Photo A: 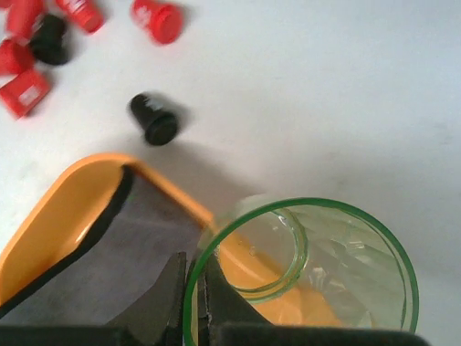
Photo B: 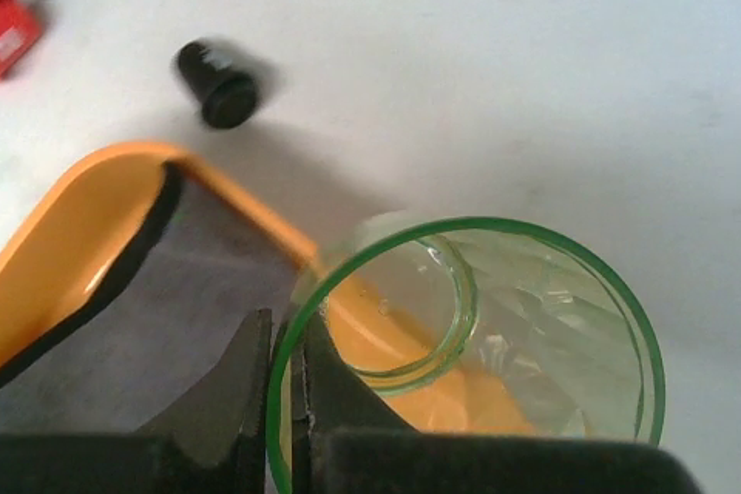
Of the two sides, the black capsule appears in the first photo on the left.
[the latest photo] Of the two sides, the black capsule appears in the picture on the left.
